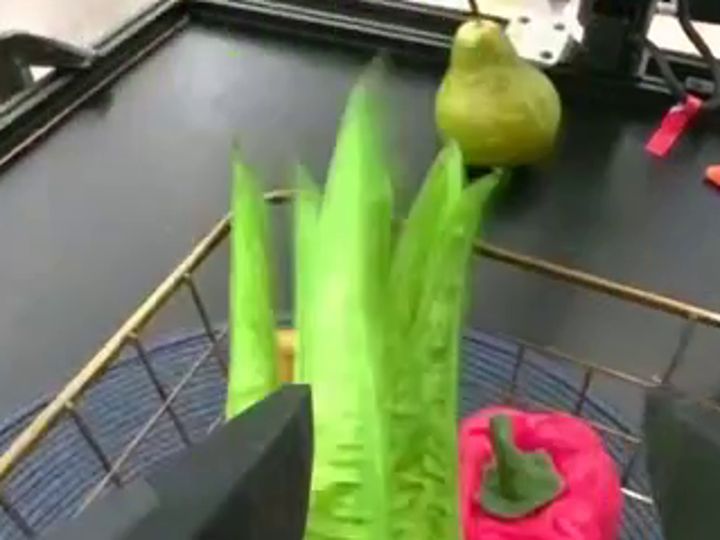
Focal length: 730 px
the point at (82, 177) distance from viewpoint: 0.49 metres.
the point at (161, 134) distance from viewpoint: 0.52 metres.
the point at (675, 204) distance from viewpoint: 0.46 metres.
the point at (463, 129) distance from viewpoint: 0.47 metres.
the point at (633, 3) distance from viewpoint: 0.52 metres.
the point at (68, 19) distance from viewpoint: 2.42 metres.
